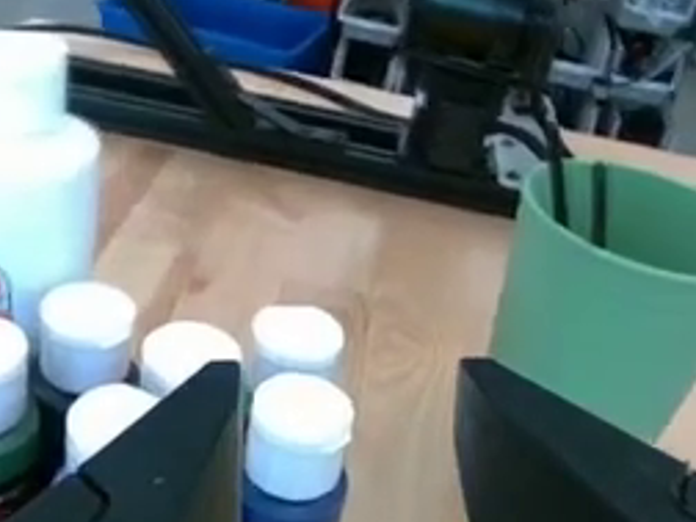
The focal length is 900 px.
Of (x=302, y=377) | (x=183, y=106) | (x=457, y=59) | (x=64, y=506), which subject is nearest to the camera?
(x=64, y=506)

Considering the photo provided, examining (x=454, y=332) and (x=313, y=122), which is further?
(x=313, y=122)

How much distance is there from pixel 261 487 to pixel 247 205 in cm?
31.2

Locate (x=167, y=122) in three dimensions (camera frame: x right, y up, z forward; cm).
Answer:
(-11.8, 9.0, 57.3)

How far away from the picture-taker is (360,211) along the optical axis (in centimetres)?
55.1

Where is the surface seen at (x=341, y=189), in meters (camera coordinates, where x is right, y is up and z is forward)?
(-0.006, 0.046, 0.572)

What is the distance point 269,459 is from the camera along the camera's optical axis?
0.230 metres

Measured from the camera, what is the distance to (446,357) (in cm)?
43.7

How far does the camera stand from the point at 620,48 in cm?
209.4

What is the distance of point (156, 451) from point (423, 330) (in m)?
0.380

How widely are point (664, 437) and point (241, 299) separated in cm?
20.4

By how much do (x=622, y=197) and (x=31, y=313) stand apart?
0.212 meters

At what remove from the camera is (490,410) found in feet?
0.307

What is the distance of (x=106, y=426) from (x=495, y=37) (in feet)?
1.245

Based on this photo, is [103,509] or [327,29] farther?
[327,29]

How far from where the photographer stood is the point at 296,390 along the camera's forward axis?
23.7 cm

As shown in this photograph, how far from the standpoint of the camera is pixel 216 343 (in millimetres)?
247

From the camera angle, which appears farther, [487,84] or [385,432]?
[487,84]

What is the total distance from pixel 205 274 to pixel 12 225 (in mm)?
216

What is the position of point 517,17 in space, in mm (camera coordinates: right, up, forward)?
(93, 136, 511)

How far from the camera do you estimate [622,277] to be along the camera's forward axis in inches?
11.84

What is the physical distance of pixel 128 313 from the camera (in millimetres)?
253

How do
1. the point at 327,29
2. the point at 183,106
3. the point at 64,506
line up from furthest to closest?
1. the point at 327,29
2. the point at 183,106
3. the point at 64,506
